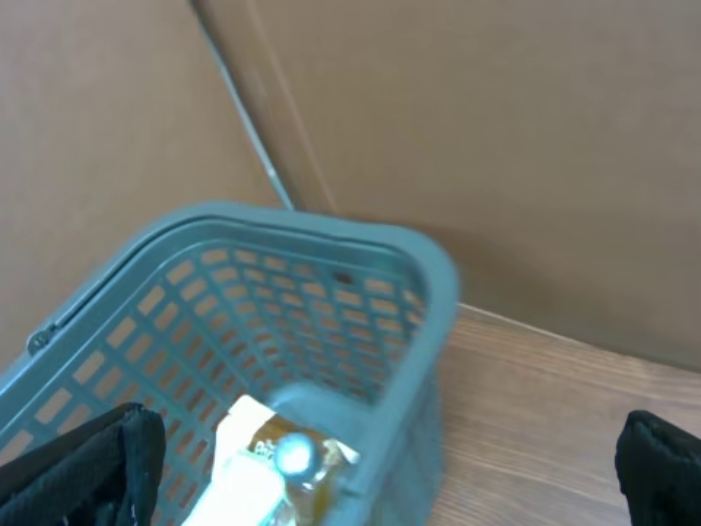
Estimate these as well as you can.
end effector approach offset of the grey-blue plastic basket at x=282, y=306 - 32.5 cm.
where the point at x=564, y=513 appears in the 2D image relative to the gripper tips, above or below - Below.
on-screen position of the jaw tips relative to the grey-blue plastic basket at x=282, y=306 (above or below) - Below.
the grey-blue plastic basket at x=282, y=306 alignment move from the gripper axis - 10.0 cm left, then 16.8 cm down.
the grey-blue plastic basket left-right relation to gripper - Left.
